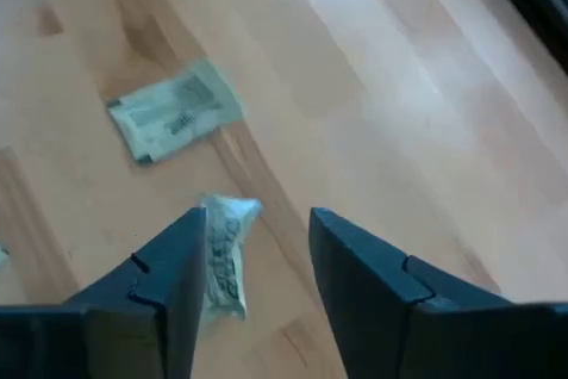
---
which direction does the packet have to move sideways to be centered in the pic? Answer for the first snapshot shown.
right
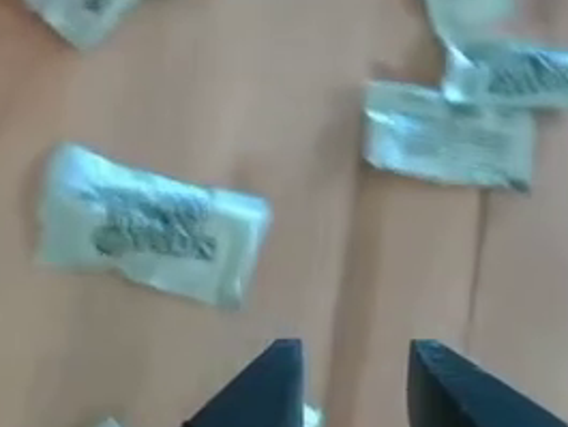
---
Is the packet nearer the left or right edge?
left
